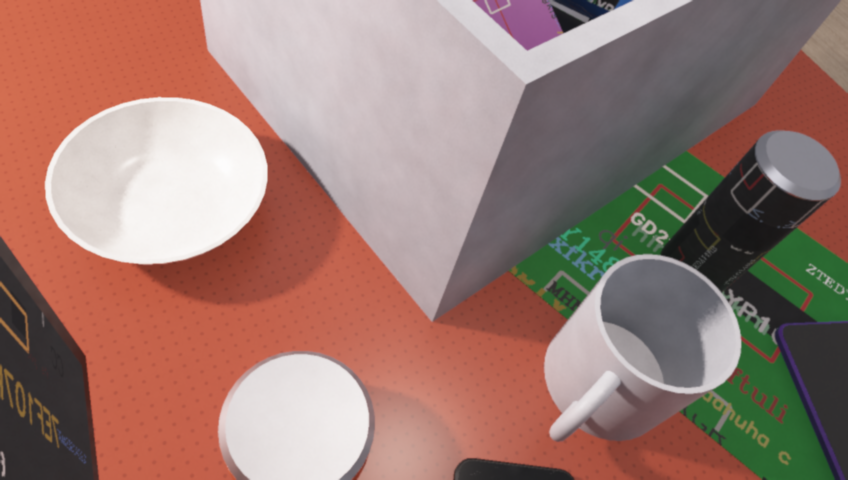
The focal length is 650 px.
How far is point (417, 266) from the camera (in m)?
0.418
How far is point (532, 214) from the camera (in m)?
0.403
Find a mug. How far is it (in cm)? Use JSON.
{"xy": [652, 336], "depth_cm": 44.2}
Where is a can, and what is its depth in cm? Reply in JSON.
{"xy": [297, 420], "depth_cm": 35.7}
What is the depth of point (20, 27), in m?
0.523
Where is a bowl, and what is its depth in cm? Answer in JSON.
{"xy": [156, 180], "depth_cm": 46.2}
